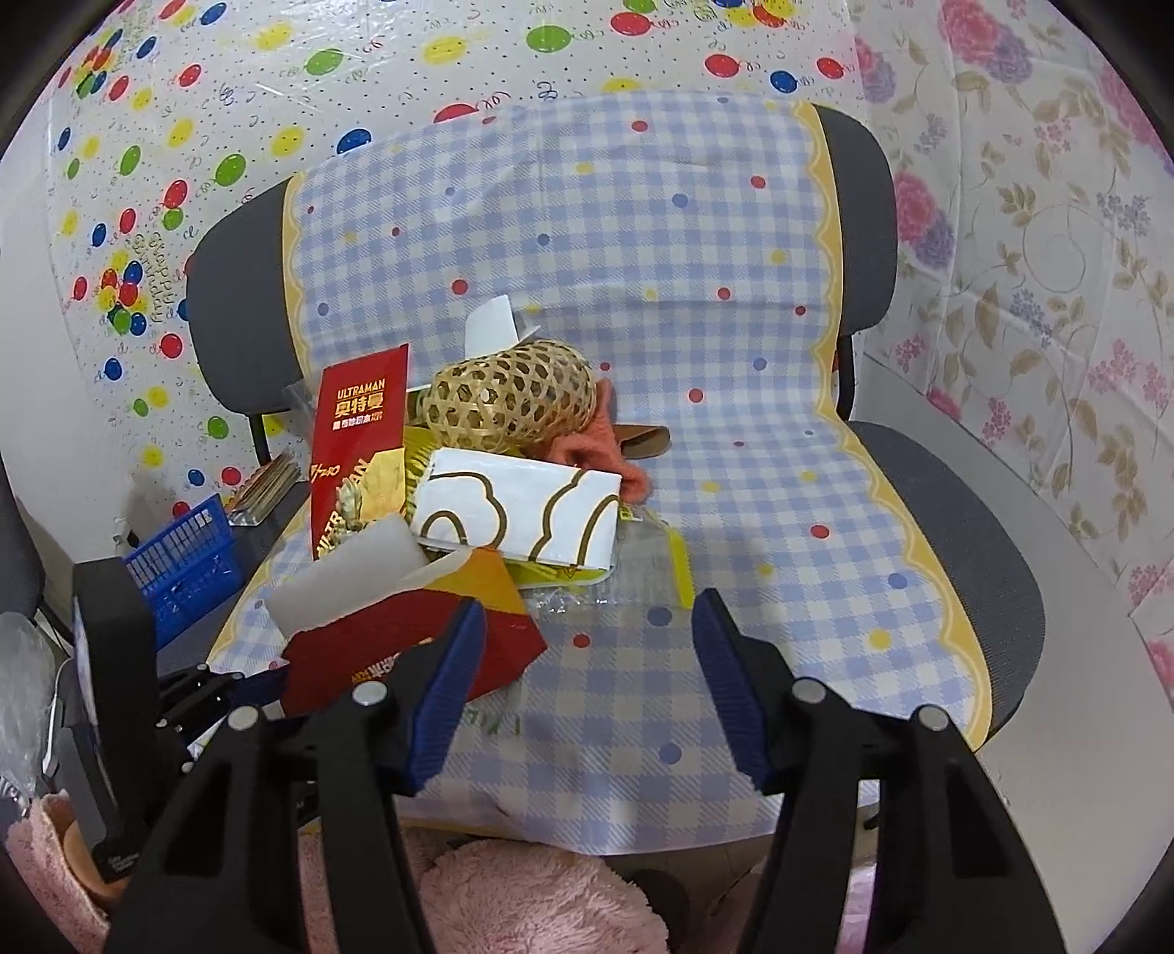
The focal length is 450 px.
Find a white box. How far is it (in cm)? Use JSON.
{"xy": [514, 516], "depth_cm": 26.0}
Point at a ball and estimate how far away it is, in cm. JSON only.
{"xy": [511, 395], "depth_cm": 32.0}
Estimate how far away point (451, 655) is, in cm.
9.0
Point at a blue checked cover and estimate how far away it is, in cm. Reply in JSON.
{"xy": [771, 476], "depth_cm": 36.7}
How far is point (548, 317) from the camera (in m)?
0.41
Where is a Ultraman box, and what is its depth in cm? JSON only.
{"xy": [360, 439], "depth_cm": 27.7}
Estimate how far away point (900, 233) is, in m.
0.47
